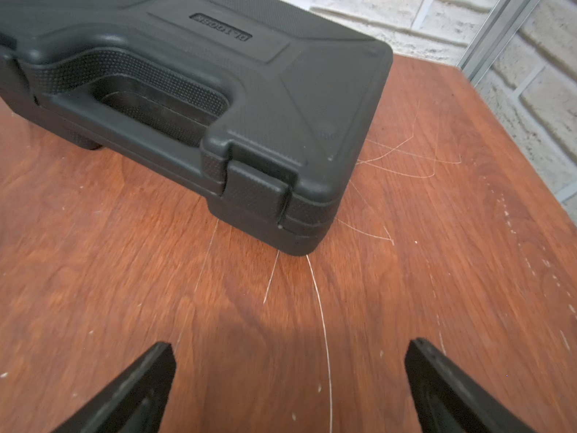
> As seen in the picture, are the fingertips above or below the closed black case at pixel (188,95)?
Below
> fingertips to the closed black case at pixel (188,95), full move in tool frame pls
Left: 2 in; up: 3 in; forward: 4 in
